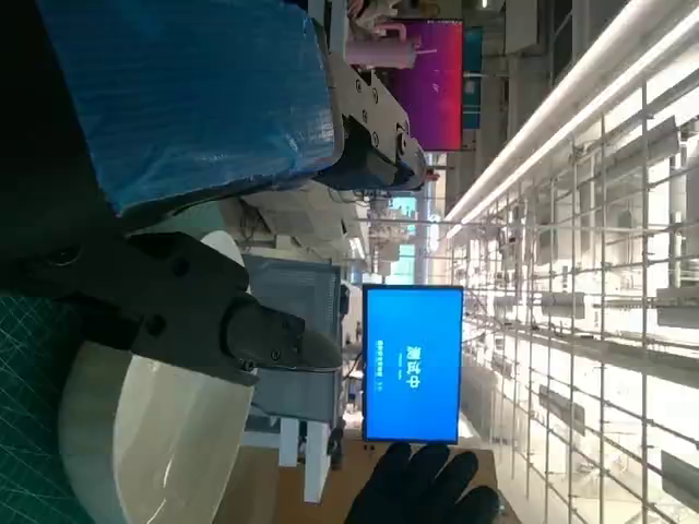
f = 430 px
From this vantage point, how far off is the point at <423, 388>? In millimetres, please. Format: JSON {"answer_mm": 1675}
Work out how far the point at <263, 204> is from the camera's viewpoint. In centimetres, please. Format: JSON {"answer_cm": 315.1}
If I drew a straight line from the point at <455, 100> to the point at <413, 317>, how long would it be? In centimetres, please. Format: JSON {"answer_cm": 100.2}
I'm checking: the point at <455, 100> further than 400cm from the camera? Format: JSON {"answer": false}
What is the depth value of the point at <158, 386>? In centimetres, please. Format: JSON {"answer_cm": 36.6}
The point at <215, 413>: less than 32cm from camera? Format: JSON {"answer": false}
